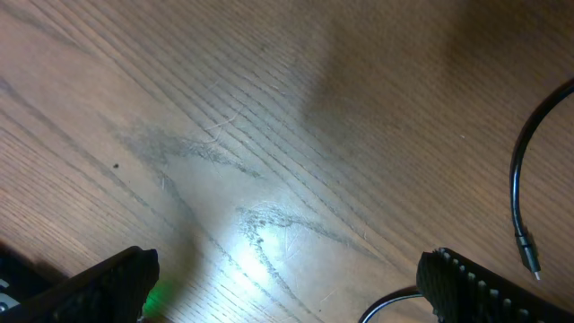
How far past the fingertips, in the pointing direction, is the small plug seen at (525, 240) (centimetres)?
That'd be 7.6 cm.
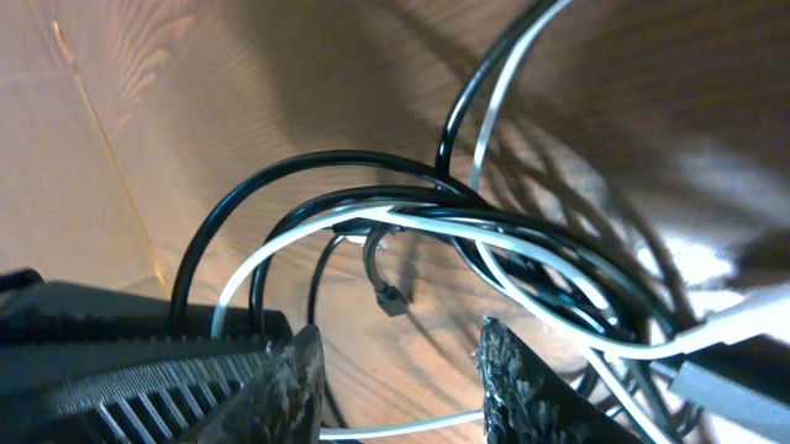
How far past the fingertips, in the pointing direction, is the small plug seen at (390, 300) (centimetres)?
That'd be 9.0 cm.
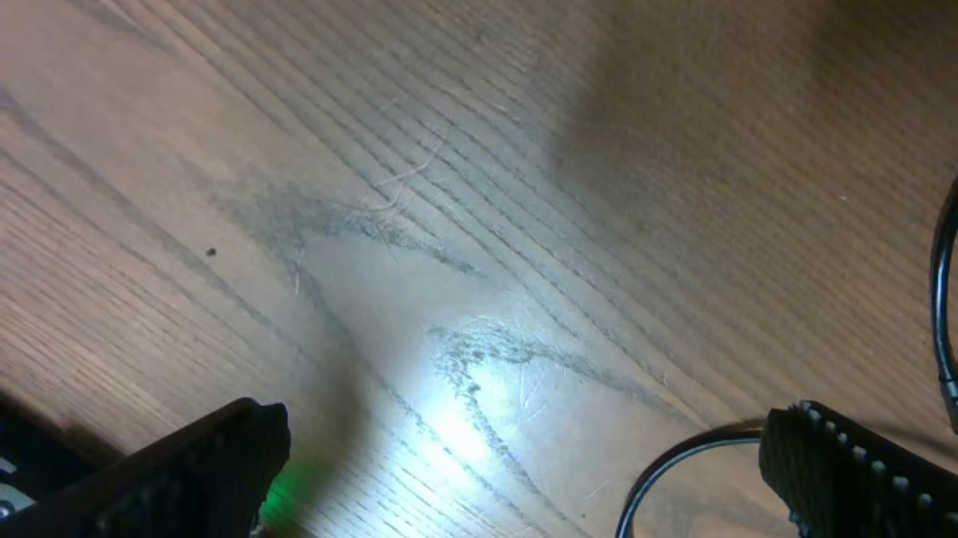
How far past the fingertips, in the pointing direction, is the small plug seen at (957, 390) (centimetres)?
That'd be 7.6 cm.
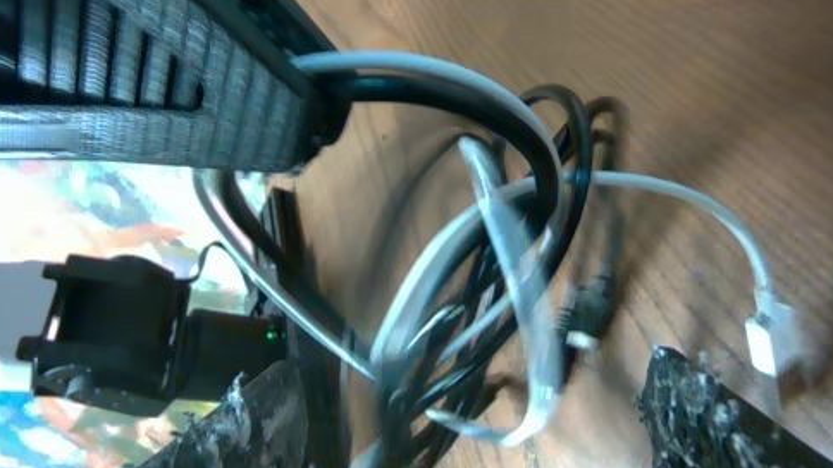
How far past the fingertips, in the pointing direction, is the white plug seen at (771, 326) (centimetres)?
That'd be 6.3 cm.
